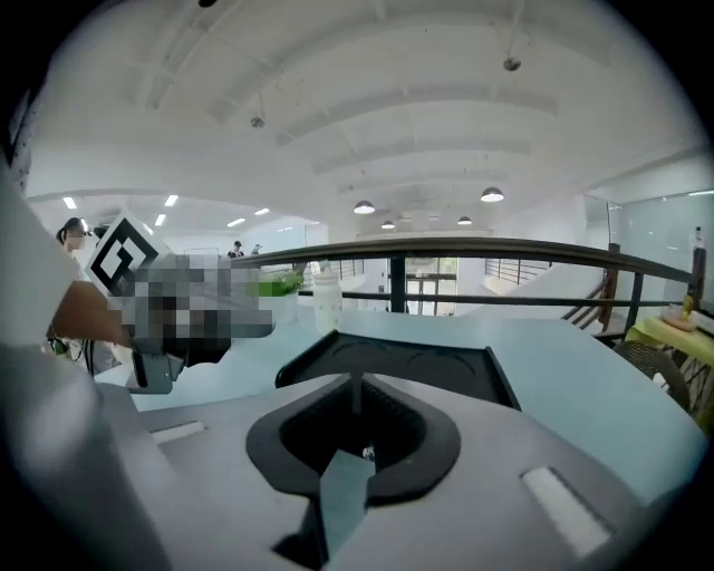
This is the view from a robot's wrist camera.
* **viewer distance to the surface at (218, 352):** 0.160 meters
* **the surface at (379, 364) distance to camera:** 0.205 meters
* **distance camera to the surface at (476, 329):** 0.443 meters
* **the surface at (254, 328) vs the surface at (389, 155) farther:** the surface at (389, 155)
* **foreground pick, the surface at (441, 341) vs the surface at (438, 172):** the surface at (441, 341)
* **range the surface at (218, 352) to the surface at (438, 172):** 5.590 meters
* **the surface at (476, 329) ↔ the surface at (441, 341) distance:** 0.159 meters
